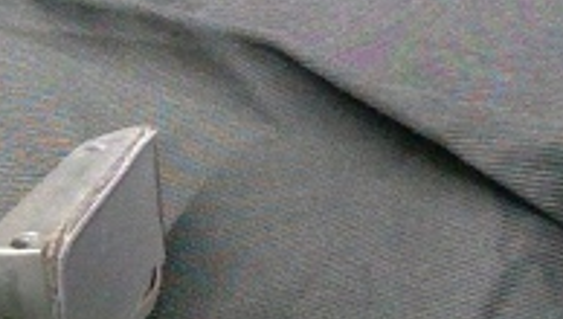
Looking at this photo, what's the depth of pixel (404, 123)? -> 4.6 inches.
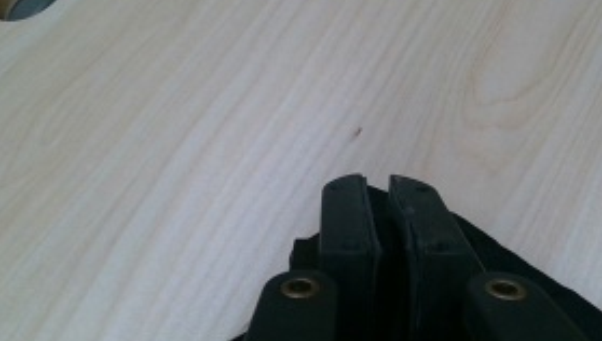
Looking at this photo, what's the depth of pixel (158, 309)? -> 7.2 inches.
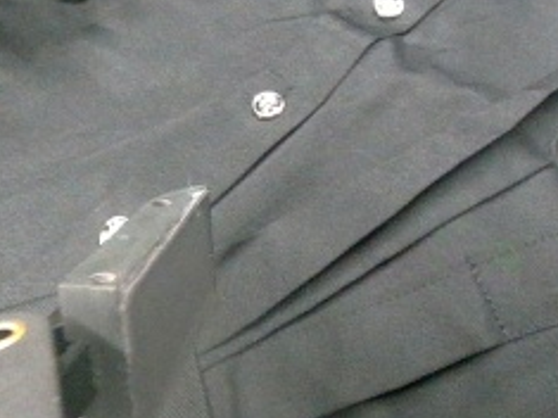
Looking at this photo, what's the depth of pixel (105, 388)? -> 2.9 inches.
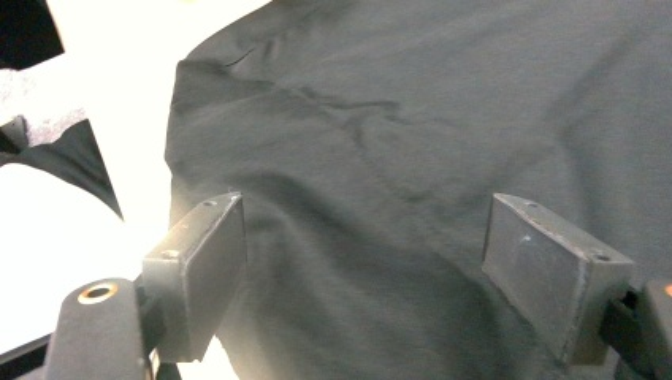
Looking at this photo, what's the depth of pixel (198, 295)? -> 2.8 inches.
